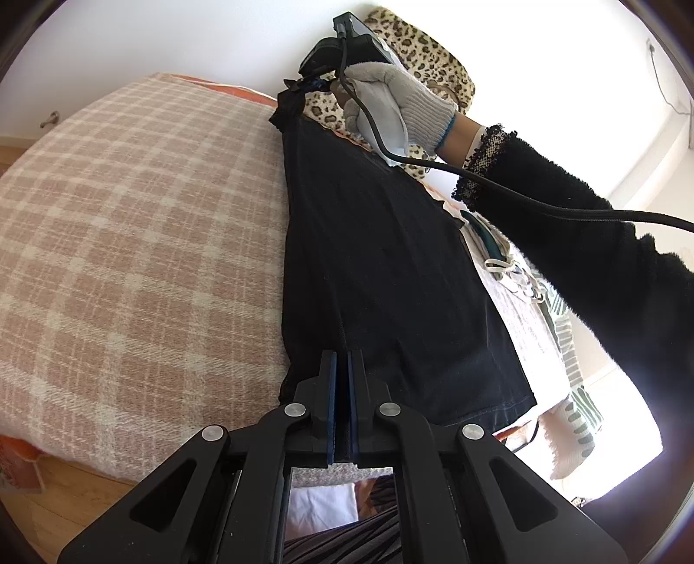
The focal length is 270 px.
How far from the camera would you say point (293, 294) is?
0.17 meters

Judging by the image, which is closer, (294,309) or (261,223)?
(294,309)

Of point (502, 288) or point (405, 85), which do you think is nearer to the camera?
point (405, 85)

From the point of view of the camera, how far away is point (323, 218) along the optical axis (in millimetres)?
250

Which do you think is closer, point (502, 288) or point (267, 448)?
point (267, 448)

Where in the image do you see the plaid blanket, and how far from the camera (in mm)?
[130, 243], 129 mm

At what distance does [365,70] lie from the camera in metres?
0.21

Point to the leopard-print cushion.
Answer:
(430, 48)

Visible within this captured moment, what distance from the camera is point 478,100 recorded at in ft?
1.77

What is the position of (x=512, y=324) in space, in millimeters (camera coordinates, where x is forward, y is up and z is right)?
(424, -70, 321)

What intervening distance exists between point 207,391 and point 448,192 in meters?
0.87

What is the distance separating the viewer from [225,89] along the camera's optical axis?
0.38 metres

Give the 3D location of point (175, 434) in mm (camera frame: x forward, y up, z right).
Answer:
(92, -68, -78)

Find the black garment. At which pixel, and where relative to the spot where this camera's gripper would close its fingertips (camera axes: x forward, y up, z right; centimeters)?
[391, 269], offset (13.6, 5.3, 5.0)

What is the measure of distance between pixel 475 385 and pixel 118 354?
291 millimetres

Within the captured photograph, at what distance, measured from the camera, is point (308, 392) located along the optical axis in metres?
0.09

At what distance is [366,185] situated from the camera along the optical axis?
0.36 meters

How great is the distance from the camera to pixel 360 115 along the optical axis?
0.733 feet

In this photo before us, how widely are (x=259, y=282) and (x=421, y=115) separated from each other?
0.21 m

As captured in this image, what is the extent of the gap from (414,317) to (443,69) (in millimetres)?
618
